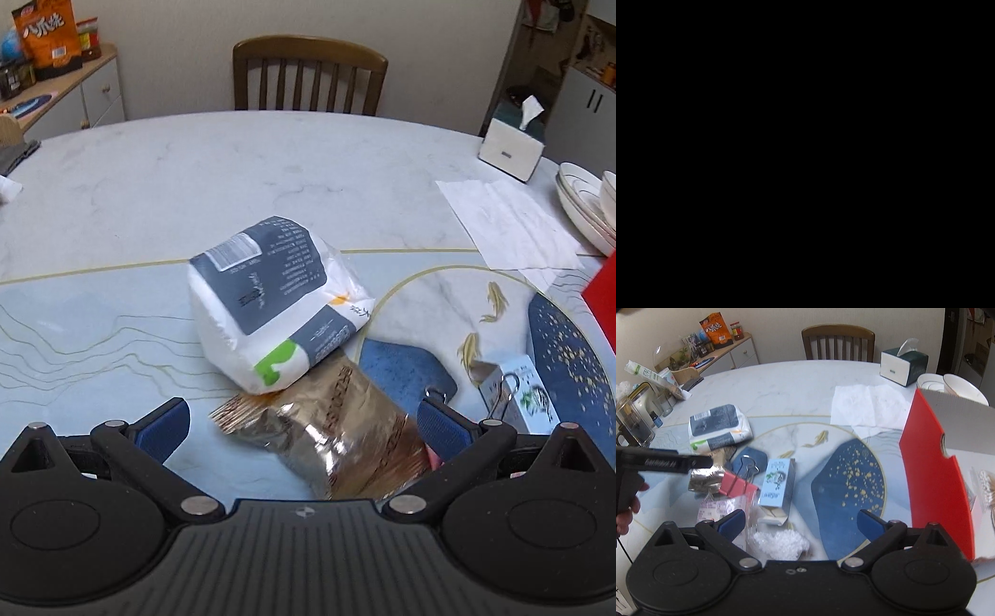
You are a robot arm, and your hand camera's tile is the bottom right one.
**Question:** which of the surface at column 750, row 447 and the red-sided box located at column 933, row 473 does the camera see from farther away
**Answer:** The surface at column 750, row 447, by depth.

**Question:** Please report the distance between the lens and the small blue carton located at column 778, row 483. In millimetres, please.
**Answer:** The depth is 216 mm.

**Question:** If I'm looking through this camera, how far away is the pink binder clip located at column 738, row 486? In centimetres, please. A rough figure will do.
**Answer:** About 22 cm from the camera.

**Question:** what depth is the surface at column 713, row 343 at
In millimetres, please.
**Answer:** Around 853 mm.

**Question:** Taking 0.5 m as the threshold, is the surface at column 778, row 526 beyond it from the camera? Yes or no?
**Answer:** no

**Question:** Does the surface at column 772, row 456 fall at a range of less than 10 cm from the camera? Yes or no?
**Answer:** no

